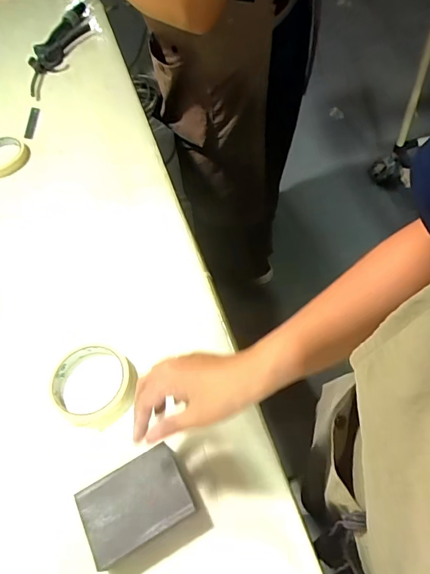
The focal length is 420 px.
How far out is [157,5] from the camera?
0.57 m

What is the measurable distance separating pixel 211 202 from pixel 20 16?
68.0 cm

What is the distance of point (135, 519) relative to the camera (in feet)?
1.26

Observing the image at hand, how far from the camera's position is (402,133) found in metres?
1.38

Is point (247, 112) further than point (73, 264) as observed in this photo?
Yes

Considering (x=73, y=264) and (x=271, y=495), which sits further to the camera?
(x=73, y=264)

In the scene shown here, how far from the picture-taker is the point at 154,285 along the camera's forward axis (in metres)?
0.73

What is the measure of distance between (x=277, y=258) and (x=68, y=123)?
836 millimetres

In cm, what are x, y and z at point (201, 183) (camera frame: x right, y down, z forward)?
(-2.9, -22.3, 91.2)

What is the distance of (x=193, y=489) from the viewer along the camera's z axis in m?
0.41

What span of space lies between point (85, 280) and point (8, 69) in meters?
0.52

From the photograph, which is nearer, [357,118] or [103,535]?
[103,535]

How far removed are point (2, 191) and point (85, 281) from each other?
188 millimetres

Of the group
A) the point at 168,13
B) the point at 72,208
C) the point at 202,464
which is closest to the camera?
the point at 202,464

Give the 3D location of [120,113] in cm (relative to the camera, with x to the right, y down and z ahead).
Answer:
(-17.1, -31.5, 76.5)

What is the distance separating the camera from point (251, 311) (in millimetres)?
1376

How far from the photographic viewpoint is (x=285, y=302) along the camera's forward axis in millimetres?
1392

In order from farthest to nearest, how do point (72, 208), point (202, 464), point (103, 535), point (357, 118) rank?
point (357, 118) > point (72, 208) > point (202, 464) > point (103, 535)

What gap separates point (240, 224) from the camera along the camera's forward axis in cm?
104.3

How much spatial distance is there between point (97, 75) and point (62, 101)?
93 mm

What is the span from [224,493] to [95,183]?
0.48 m

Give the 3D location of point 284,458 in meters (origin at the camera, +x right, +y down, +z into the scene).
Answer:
(0.180, 0.446, 1.098)

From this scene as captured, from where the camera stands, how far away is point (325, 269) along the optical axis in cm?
140.4
